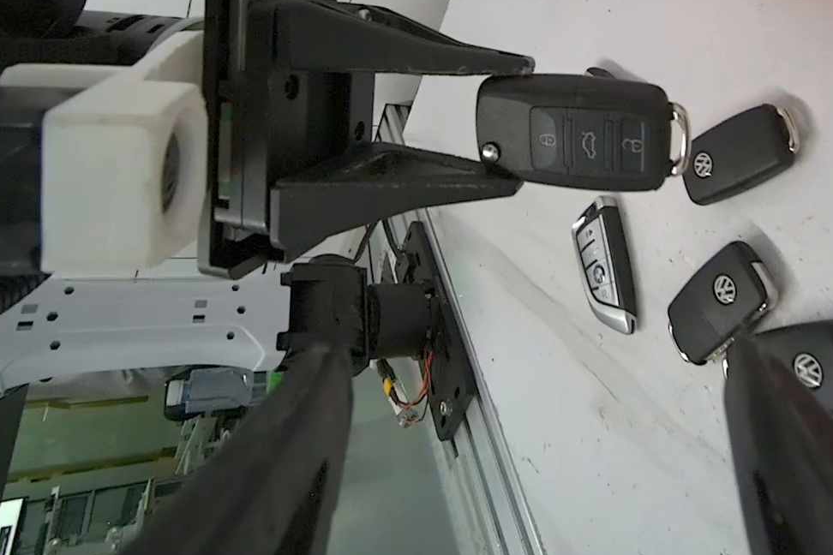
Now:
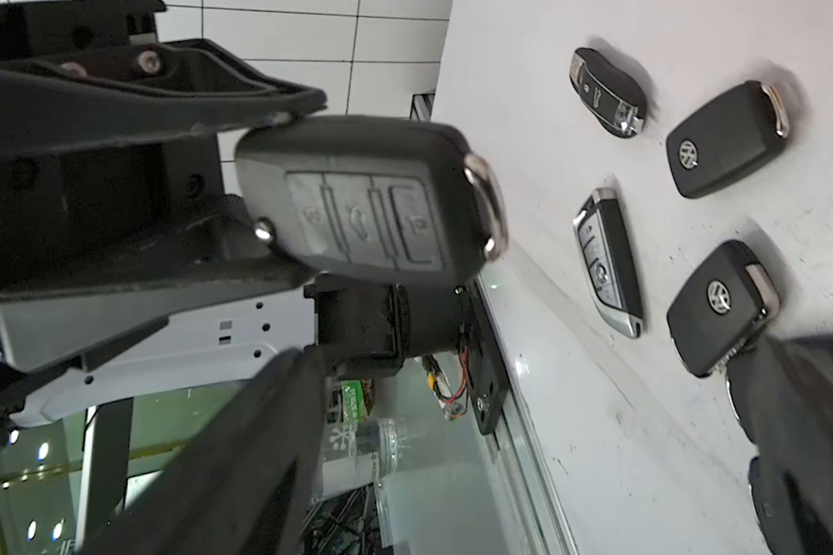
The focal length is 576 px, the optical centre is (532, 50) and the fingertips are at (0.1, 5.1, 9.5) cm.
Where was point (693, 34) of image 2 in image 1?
[709, 63]
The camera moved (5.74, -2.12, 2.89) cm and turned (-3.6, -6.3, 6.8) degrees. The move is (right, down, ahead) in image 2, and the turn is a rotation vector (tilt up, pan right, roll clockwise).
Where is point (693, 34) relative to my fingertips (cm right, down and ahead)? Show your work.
Same point in image 1: (709, 63)
Lens distortion: small
Corrected for the turn = (709, 63) rotated by (3.6, 6.3, -6.8) degrees = (779, 1)
Shift in x = 779 − 693 = 86 px
Pixels from centre = 779 − 532 = 247 px
Depth = (focal length × move right − pixels from centre × move ahead) / shift = (576 × 5.74 − 247 × 2.89) / 86 = (3306.24 − 713.83) / 86 = 2592.41 / 86 = 30.1 cm
Right of the camera = (x − centre x) × depth / focal length = (693 − 532) × 30.1 / 576 = 8.4 cm
Down from the camera = (y − centre y) × depth / focal length = (34 − 50) × 30.1 / 576 = -0.8 cm
From the fingertips = (right, down, depth) − fingertips = (8.4, -0.8, 30.1) − (0.1, 5.1, 9.5) = (8.3, -5.9, 20.6) cm
Between the fingers? no
